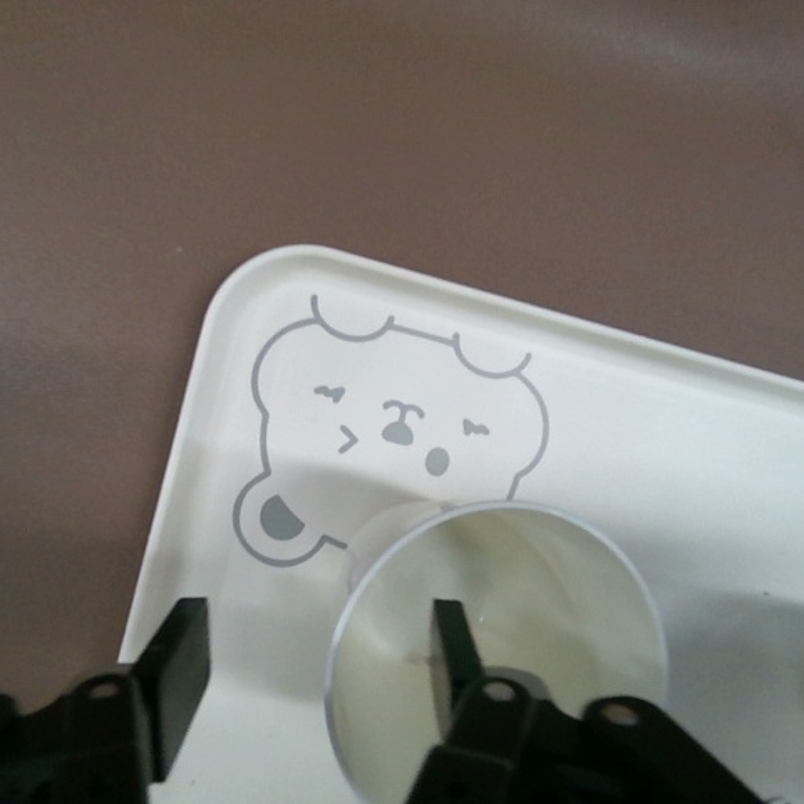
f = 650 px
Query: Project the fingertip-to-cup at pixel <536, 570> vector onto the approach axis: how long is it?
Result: 4.4 cm
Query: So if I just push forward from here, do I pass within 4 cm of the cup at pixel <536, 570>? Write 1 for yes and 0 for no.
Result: 0
